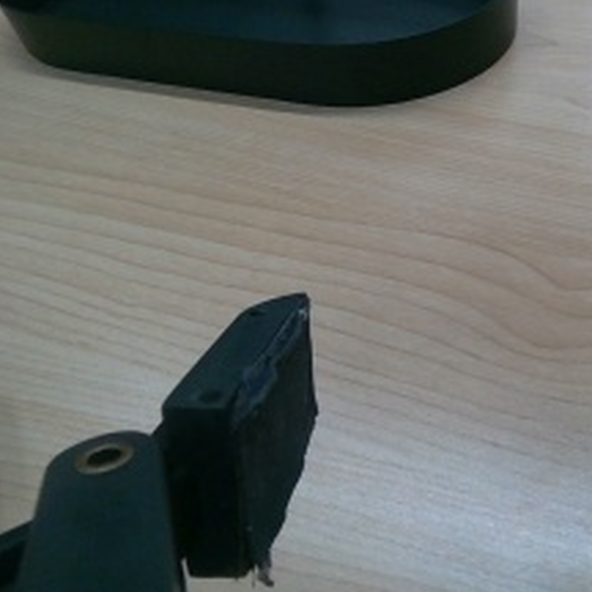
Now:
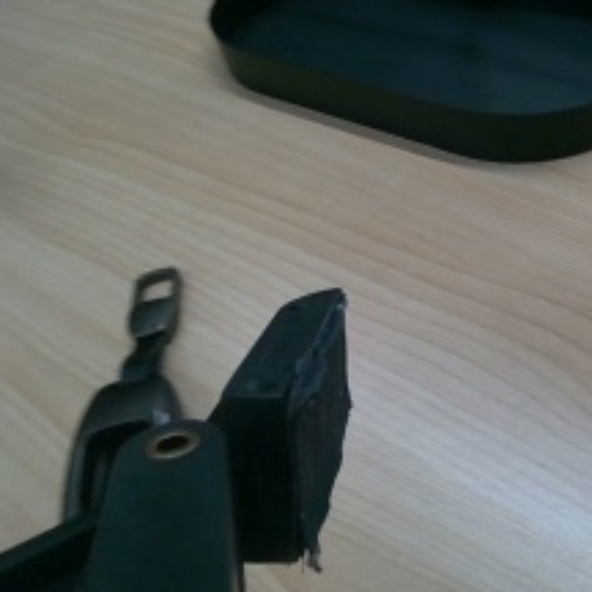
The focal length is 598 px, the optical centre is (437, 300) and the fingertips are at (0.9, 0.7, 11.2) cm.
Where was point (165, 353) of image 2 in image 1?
out of view
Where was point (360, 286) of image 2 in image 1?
[207, 250]
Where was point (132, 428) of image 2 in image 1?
out of view
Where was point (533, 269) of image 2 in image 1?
[413, 206]
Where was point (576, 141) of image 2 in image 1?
[443, 75]
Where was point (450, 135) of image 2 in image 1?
[303, 84]
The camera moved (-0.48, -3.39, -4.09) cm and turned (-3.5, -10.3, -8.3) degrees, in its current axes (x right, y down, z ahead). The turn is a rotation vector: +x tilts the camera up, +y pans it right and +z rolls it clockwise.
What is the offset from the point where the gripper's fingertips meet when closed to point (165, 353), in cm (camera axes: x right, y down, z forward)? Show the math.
Match in image 1: out of view, so can't triangulate
Estimated depth ≈ 25.5 cm
Right of the camera = (x - centre x) · depth / focal length = (165 - 437) · 25.5 / 598 = -11.6 cm
Down from the camera = (y - centre y) · depth / focal length = (353 - 300) · 25.5 / 598 = 2.3 cm
Offset = (right, down, depth) - fingertips = (-11.6, 2.3, 25.5) - (0.9, 0.7, 11.2) = (-12.5, 1.6, 14.3) cm
Between the fingers? no
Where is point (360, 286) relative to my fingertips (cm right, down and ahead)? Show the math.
Match in image 1: (207, 250)
Lens distortion: small
Corrected for the turn = (207, 250) rotated by (3.5, 10.3, 8.3) degrees = (334, 193)
Shift in y = 193 - 286 = -93 px
Pixels from centre = 193 - 300 = -107 px
Depth = (focal length · move down - pixels from centre · move ahead) / shift = (598 · (-3.39) - (-107) · (-4.09)) / (-93) = (-2027.22 - 437.63) / (-93) = -2464.85 / (-93) = 26.5 cm
Right of the camera = (x - centre x) · depth / focal length = (360 - 437) · 26.5 / 598 = -3.4 cm
Down from the camera = (y - centre y) · depth / focal length = (286 - 300) · 26.5 / 598 = -0.6 cm
Offset = (right, down, depth) - fingertips = (-3.4, -0.6, 26.5) - (0.9, 0.7, 11.2) = (-4.3, -1.3, 15.3) cm
Between the fingers? no
